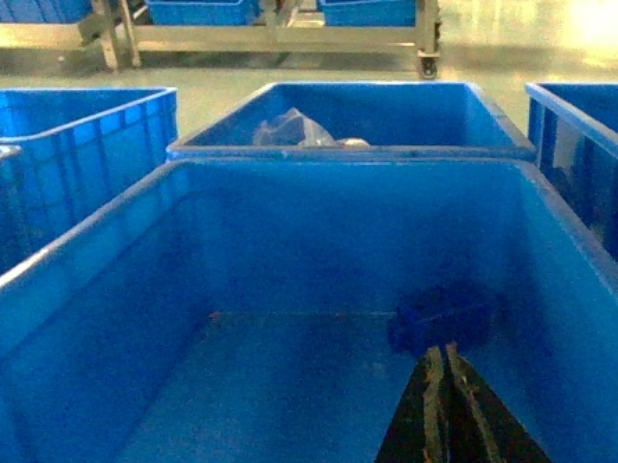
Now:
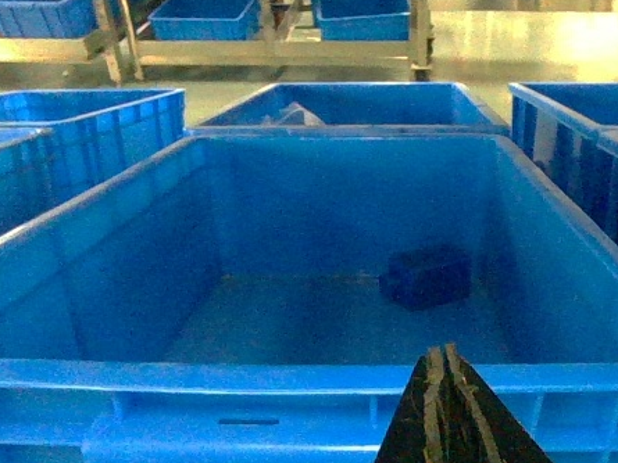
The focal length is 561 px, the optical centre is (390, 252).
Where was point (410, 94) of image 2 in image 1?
[419, 96]
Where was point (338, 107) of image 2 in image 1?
[341, 109]
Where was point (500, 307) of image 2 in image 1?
[525, 365]
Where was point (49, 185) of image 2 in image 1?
[19, 209]
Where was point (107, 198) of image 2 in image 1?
[63, 260]
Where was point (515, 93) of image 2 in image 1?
[533, 95]
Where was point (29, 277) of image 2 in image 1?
out of view
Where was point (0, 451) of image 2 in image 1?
out of view
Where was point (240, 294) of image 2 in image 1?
[231, 338]
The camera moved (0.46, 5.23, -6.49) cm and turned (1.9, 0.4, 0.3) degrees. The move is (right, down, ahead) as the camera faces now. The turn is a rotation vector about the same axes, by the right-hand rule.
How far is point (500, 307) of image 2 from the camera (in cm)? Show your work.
Match in image 1: (525, 365)
Lens distortion: small
Without the rotation = (525, 365) rotated by (-1.9, -0.4, -0.3) degrees = (522, 384)
Disparity in y = 384 - 307 = 77 px
Pixels from centre = 384 - 252 = 132 px
Depth = (focal length · move down - pixels from centre · move ahead) / disparity = (561 · 5.23 - 132 · (-6.49)) / 77 = (2934.03 - (-856.68)) / 77 = 3790.71 / 77 = 49.2 cm
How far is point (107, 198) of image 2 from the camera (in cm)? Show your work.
Match in image 1: (63, 260)
Lens distortion: small
Without the rotation = (63, 260) rotated by (-1.9, -0.4, -0.3) degrees = (57, 280)
Disparity in y = 280 - 198 = 82 px
Pixels from centre = 280 - 252 = 28 px
Depth = (focal length · move down - pixels from centre · move ahead) / disparity = (561 · 5.23 - 28 · (-6.49)) / 82 = (2934.03 - (-181.72)) / 82 = 3115.75 / 82 = 38.0 cm
